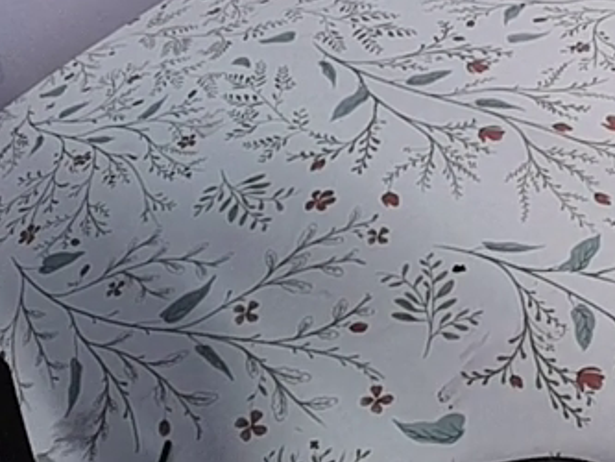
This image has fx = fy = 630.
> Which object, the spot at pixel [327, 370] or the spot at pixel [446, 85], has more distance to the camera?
spot at pixel [446, 85]
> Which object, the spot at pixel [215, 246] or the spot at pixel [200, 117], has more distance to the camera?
spot at pixel [200, 117]
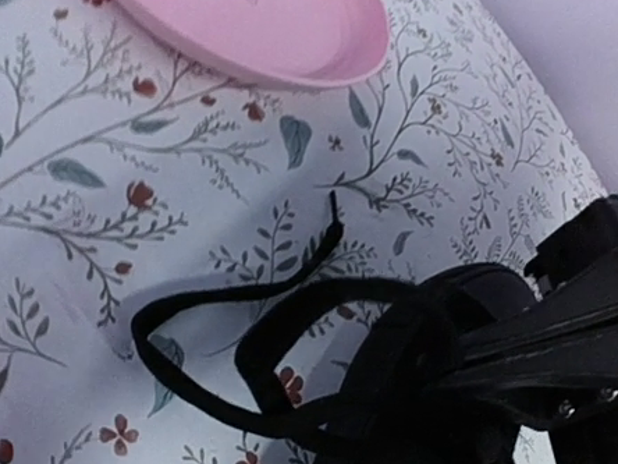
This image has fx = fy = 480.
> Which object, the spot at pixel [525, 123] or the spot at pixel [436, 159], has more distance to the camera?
spot at pixel [525, 123]
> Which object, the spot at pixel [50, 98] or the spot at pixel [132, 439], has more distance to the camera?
spot at pixel [50, 98]
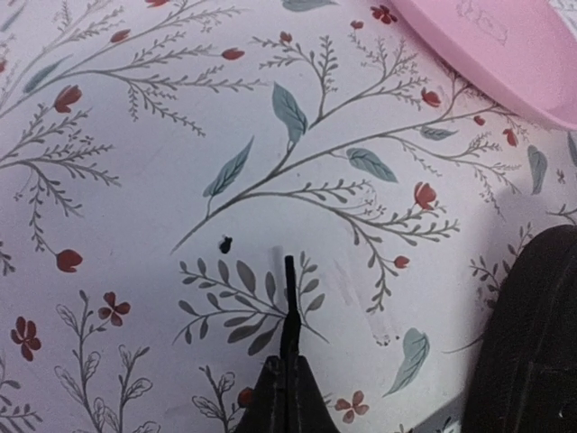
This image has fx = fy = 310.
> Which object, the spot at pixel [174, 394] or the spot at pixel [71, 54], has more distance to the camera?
spot at pixel [71, 54]
